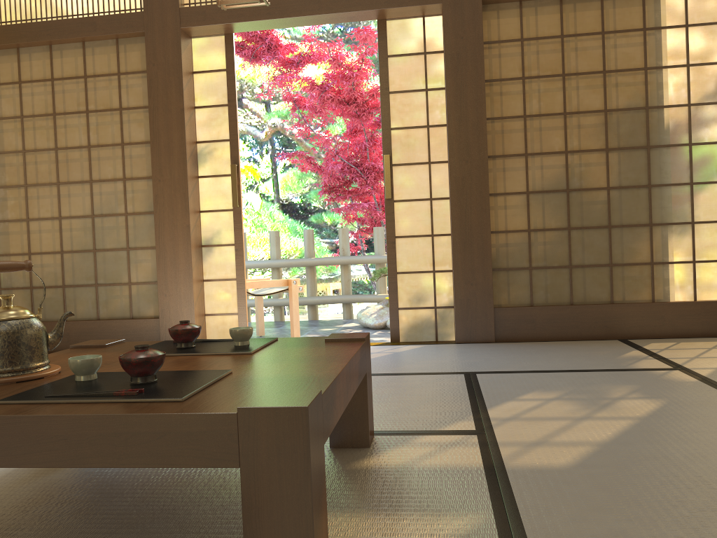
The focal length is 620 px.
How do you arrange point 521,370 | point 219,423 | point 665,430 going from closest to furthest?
point 219,423 → point 665,430 → point 521,370

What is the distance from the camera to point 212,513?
59.4 inches

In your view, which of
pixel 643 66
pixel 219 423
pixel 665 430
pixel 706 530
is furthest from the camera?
pixel 643 66

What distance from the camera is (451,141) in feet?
13.3

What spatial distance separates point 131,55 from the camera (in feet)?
14.5

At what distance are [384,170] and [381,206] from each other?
3898mm

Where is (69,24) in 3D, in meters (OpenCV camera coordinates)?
(-2.03, -1.72, 4.37)

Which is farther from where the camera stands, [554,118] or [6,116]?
[6,116]

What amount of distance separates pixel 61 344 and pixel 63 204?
1.02m

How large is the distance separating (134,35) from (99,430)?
12.9 ft

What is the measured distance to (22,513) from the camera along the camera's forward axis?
5.12ft

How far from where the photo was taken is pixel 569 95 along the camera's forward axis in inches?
159

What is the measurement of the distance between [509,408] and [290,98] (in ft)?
20.3

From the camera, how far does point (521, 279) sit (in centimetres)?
412

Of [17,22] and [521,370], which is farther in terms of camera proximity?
[17,22]

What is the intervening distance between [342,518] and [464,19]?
11.4 feet

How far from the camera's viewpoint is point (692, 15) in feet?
12.9

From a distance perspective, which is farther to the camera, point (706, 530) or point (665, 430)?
point (665, 430)

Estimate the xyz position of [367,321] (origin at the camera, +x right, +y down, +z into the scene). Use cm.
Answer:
(8, 51, 597)

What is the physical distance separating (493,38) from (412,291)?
5.81 ft

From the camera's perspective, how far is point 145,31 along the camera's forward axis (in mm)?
4301

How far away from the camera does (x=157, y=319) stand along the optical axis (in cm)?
440

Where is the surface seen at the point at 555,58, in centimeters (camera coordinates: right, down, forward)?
(129, -137, 405)
